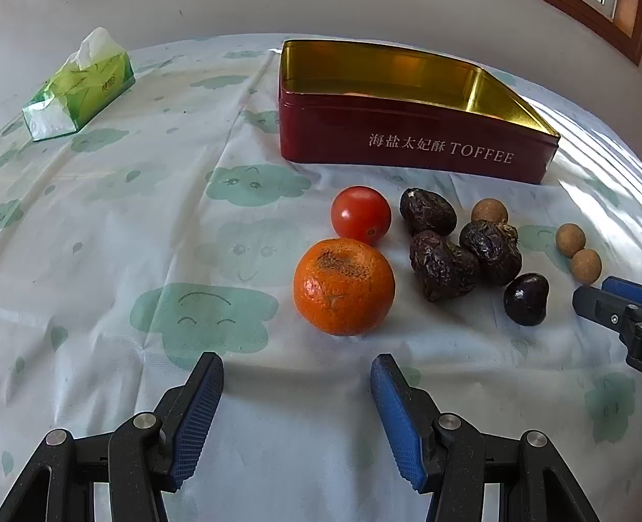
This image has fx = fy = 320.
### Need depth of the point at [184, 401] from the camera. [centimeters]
About 8.1 centimeters

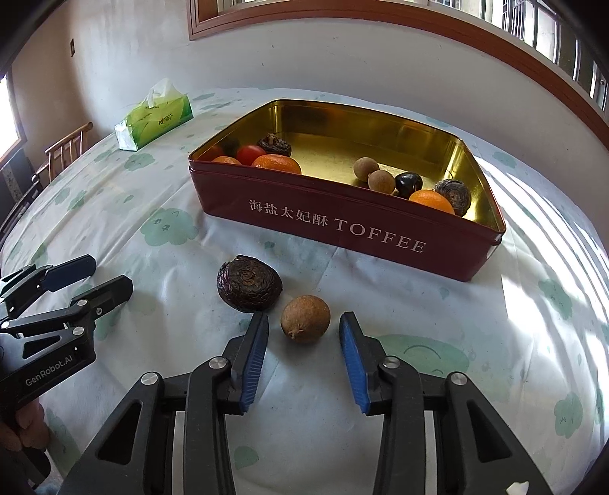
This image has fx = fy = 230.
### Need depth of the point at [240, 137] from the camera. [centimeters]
About 21.0 centimeters

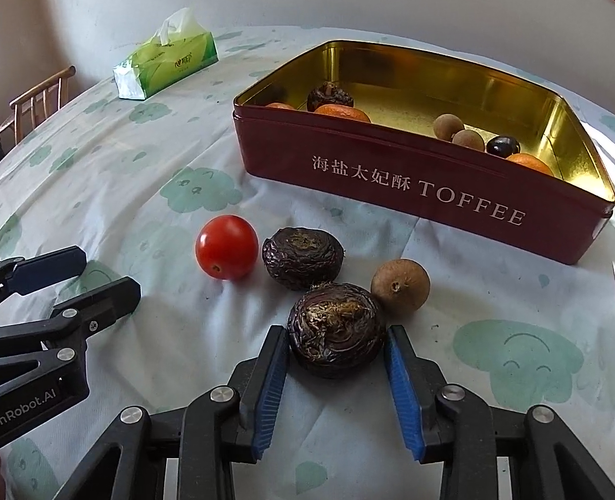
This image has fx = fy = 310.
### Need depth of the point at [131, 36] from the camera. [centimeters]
About 95.2 centimeters

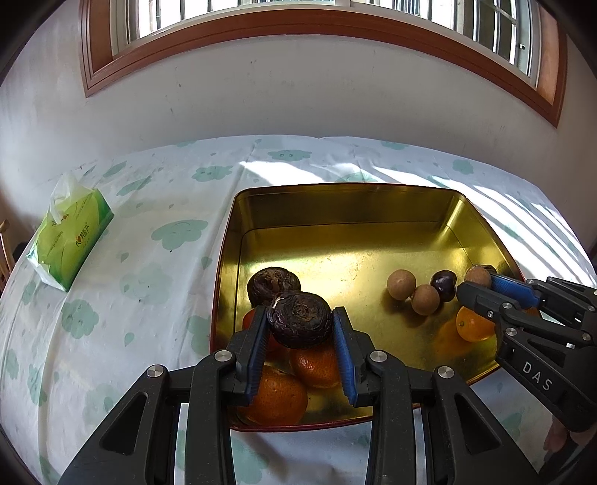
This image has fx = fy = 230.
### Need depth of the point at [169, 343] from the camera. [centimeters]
About 14.5 centimeters

